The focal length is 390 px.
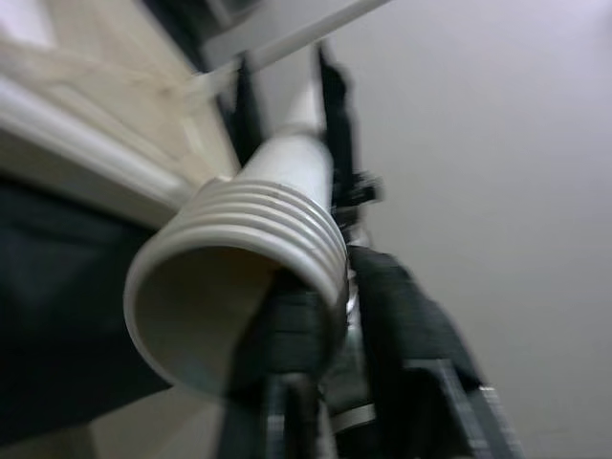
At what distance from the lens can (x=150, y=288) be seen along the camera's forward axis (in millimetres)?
86

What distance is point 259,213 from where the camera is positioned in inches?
3.10

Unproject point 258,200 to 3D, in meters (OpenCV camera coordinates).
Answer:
(-0.011, -0.006, 0.083)

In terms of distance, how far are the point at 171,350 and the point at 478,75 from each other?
905mm

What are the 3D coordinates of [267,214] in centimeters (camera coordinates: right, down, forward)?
(-0.9, -0.3, 7.9)

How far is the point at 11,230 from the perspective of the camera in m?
0.210

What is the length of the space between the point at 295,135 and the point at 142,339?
0.402ft

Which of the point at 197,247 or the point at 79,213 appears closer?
the point at 197,247

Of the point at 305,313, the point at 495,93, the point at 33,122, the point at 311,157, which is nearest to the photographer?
the point at 305,313

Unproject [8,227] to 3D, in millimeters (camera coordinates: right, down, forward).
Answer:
(-162, -2, 209)

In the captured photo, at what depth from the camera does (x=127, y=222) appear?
0.325 metres

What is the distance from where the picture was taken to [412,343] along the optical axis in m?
0.063

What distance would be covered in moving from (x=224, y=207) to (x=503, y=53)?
0.931m

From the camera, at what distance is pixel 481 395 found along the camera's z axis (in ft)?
0.199

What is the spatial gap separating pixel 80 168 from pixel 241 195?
216 mm

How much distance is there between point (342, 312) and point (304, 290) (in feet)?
0.038

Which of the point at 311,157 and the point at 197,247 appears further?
the point at 311,157

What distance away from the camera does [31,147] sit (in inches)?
8.50

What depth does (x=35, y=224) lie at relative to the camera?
229 mm

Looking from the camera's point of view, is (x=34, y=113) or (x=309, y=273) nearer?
(x=309, y=273)

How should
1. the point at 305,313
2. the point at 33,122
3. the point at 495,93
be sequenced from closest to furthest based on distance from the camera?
the point at 305,313
the point at 33,122
the point at 495,93

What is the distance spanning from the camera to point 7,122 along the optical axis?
0.200 metres

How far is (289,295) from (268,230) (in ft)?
0.043
